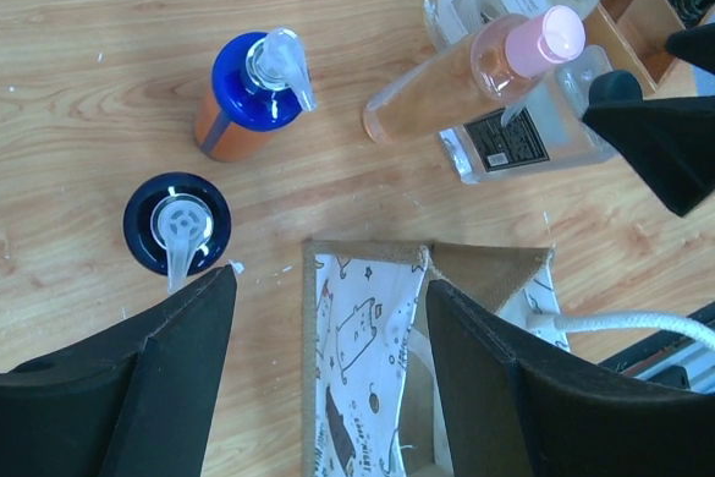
> you're the gripper. is the orange-brown bottle at (259,91) less than 30 cm from your fingertips?
yes
> Estimate the left/right move needed to align the gripper with the canvas bag at (377,455). Report lengths in cm.
right: 2.9 cm
